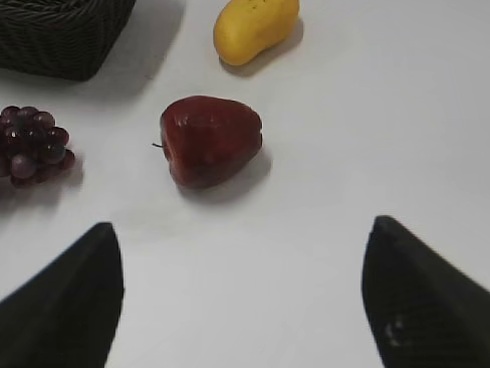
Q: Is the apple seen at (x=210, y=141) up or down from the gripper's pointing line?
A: Go down.
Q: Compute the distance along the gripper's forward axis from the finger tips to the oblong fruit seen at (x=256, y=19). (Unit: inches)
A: That'd be 16.2 in.
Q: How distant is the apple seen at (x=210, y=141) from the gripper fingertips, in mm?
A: Close to 262 mm.
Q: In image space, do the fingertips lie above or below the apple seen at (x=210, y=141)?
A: The fingertips appear below the apple seen at (x=210, y=141) in the 2D image.
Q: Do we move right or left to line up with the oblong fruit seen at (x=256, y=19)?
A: Easy: right.
